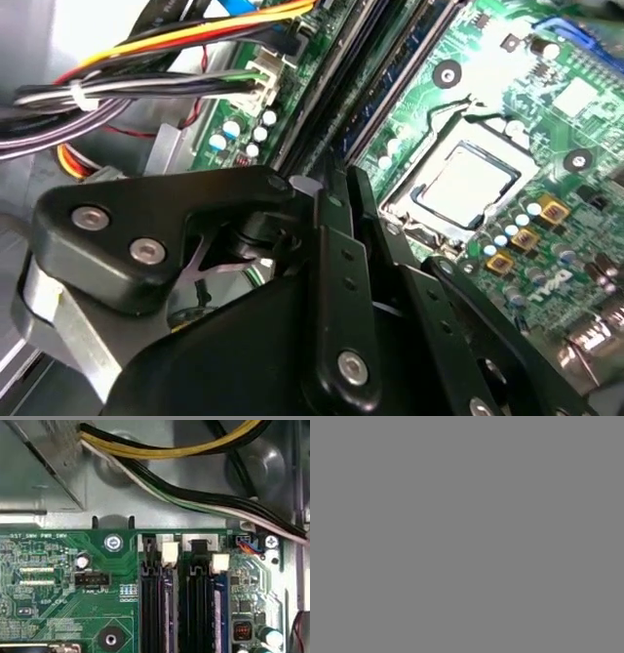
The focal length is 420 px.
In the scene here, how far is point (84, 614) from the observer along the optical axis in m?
0.188

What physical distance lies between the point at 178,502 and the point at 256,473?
48 mm

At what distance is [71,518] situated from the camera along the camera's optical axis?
19.7 cm

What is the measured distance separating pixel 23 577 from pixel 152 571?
0.188 ft

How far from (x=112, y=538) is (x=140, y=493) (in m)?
0.028

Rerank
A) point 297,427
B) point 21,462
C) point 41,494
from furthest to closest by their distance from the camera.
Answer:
1. point 297,427
2. point 41,494
3. point 21,462

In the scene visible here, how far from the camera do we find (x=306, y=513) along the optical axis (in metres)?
0.205

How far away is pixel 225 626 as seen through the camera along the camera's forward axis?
17.6 cm

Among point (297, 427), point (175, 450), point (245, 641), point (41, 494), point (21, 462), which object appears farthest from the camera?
point (297, 427)

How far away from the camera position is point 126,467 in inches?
7.13

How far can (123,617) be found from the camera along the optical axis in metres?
0.189

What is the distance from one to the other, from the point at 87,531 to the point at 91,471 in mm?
31

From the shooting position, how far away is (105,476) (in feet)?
0.660

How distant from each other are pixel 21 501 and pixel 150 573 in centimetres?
6.4

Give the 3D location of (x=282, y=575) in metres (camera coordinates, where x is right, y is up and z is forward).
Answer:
(0.060, -0.018, 0.198)

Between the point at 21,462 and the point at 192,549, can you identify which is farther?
the point at 192,549

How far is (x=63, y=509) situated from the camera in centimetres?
19.0

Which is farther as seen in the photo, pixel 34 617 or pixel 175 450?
pixel 34 617

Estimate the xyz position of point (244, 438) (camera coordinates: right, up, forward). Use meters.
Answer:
(0.033, 0.036, 0.155)

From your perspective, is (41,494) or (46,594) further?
(46,594)

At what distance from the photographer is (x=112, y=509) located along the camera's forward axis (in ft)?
0.658

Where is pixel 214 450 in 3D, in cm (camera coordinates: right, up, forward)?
(2.2, 3.2, 16.0)

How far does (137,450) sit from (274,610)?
9.6 cm
